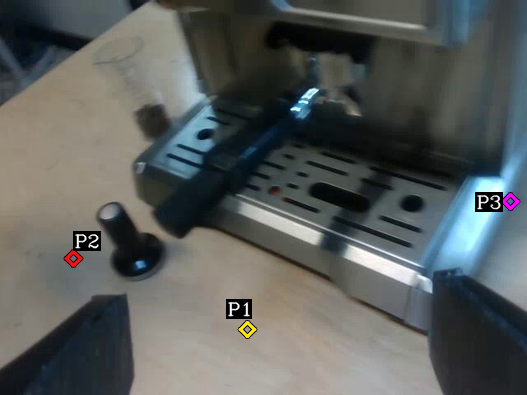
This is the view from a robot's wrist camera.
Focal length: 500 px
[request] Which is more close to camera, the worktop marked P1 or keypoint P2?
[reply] The closer one is the worktop marked P1.
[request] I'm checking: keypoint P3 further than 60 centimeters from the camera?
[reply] No
